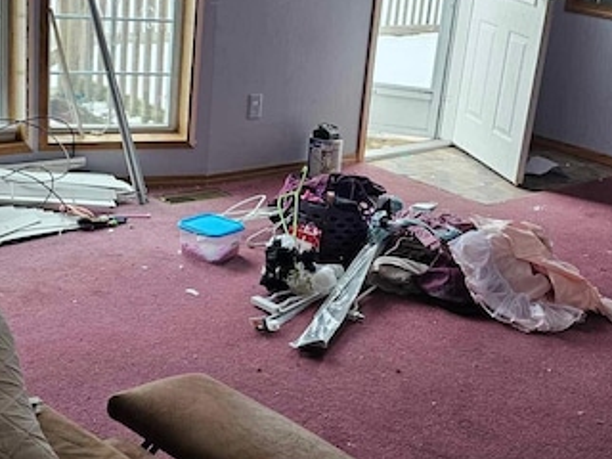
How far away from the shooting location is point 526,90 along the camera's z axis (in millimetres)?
4793

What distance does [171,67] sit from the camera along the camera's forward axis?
4459 millimetres

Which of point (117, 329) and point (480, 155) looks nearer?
point (117, 329)

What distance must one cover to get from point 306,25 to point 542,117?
1.98m

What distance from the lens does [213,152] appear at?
4518 millimetres

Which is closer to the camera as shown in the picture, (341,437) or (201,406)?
(201,406)

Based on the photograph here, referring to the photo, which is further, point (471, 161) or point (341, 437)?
point (471, 161)

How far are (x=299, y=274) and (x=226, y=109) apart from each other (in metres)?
1.39

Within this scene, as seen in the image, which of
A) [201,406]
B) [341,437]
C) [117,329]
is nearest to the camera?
[201,406]

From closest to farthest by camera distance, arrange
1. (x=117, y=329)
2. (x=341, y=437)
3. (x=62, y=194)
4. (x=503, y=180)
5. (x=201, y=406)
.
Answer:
1. (x=201, y=406)
2. (x=341, y=437)
3. (x=117, y=329)
4. (x=62, y=194)
5. (x=503, y=180)

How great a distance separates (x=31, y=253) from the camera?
11.6ft

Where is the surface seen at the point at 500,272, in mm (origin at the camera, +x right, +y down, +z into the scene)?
(677, 150, 3396)

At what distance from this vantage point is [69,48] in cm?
422

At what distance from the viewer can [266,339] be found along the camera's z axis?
10.0 ft

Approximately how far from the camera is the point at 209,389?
1785mm

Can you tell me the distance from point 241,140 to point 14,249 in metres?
1.38

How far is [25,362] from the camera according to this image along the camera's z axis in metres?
2.76

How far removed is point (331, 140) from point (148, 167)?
0.86 meters

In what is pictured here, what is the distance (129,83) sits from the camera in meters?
4.43

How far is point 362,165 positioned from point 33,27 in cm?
185

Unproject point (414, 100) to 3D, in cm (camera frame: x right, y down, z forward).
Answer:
(64, -77, 580)

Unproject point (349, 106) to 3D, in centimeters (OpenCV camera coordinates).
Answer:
(22, -62, 494)

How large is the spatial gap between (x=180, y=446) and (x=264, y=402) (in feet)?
3.33
